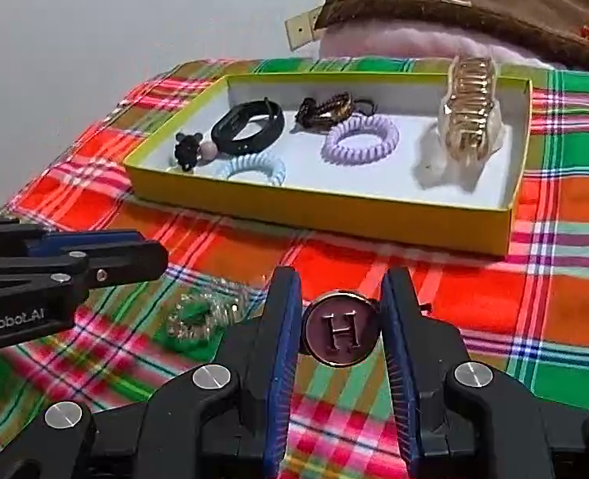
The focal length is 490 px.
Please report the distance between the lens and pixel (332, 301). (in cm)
around 12 centimeters
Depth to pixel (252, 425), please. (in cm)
around 8 centimeters
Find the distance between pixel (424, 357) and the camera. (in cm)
around 9 centimeters
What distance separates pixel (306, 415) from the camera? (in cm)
around 21 centimeters
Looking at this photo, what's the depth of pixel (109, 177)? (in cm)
around 40 centimeters
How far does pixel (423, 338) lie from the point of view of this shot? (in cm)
around 9 centimeters
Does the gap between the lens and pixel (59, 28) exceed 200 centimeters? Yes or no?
no
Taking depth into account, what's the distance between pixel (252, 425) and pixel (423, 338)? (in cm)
around 4 centimeters
